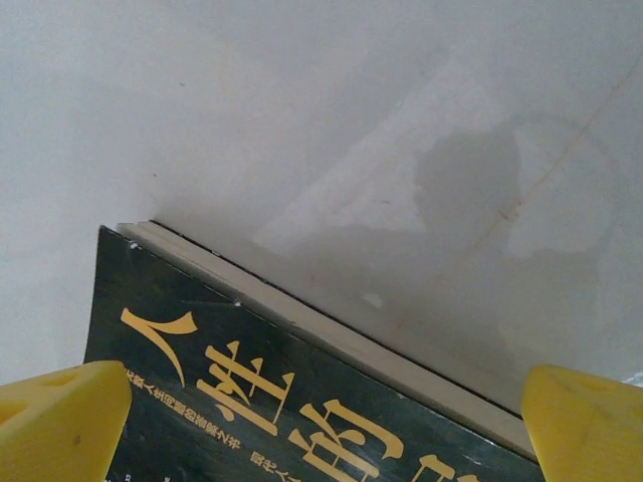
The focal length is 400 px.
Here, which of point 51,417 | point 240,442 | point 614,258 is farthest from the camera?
point 240,442

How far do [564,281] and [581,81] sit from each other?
0.175 ft

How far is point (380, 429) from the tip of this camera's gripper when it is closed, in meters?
0.03

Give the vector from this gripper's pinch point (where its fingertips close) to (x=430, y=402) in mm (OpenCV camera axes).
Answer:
(29, 11, 15)

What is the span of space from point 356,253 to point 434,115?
0.156 feet

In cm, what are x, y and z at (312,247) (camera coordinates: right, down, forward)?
(-0.2, 0.2, 13.2)

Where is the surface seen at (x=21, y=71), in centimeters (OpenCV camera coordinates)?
(-12.2, -7.0, 16.1)

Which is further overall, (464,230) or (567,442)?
(464,230)

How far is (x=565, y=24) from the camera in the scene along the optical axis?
0.329 ft

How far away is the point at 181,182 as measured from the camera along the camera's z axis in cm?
14.4

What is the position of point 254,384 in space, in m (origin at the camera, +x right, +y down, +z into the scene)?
(-0.020, 0.045, 0.124)

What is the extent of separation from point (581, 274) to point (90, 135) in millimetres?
177

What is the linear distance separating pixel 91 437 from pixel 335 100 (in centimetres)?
10.7

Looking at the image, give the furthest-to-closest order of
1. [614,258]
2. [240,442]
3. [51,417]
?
[240,442]
[614,258]
[51,417]

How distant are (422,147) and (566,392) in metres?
0.07

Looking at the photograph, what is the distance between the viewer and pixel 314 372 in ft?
0.38

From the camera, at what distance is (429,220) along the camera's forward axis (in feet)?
0.39

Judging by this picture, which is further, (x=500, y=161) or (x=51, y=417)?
(x=500, y=161)

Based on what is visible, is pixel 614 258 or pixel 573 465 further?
pixel 614 258

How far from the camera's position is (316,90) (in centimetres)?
12.4

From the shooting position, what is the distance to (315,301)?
0.443ft

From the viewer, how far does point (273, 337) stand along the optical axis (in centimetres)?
11.7

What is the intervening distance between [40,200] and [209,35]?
10.5cm

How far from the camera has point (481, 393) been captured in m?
0.12

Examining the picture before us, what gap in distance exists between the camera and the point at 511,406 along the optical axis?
0.12 m

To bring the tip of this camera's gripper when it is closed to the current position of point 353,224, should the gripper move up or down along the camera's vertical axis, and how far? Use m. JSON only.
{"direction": "up", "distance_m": 0.039}

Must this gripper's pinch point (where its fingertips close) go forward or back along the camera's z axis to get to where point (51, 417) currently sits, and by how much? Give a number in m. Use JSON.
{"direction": "back", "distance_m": 0.024}
